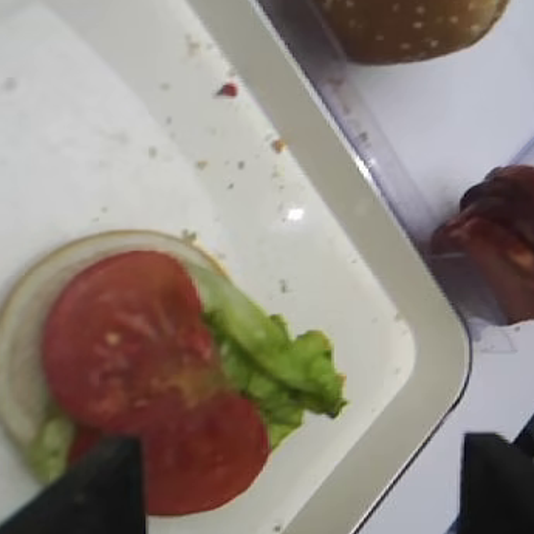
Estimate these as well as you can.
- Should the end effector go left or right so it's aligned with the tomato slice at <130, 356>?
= left
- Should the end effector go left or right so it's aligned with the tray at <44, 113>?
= left
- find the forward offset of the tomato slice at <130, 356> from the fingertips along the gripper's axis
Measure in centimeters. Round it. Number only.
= 11
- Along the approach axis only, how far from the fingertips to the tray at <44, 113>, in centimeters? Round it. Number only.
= 15
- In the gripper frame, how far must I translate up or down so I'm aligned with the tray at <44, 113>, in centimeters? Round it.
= 4 up
